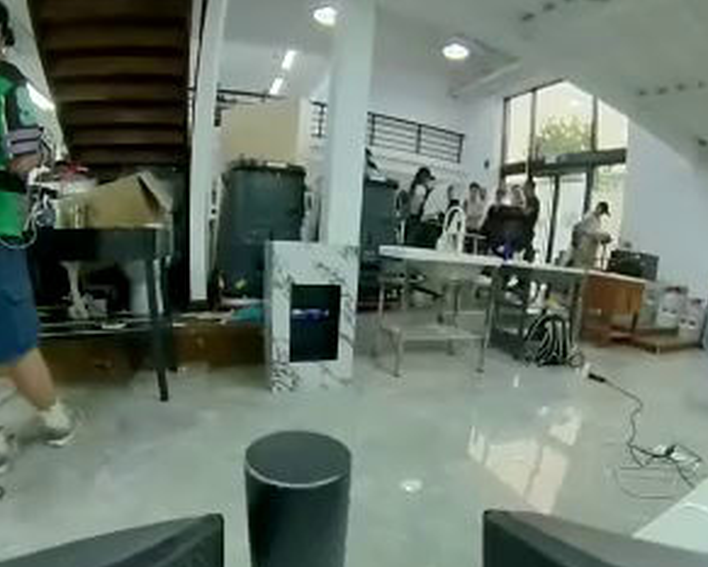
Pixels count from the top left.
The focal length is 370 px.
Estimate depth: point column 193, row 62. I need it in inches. 116.4 inches, roughly.
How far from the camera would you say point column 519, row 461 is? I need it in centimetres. It's roughly 135.8 centimetres from the lens.
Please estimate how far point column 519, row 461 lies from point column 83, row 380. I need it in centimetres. About 233.9 centimetres apart.
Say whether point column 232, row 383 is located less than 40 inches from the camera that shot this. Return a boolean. false
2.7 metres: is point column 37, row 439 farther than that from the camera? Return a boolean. false
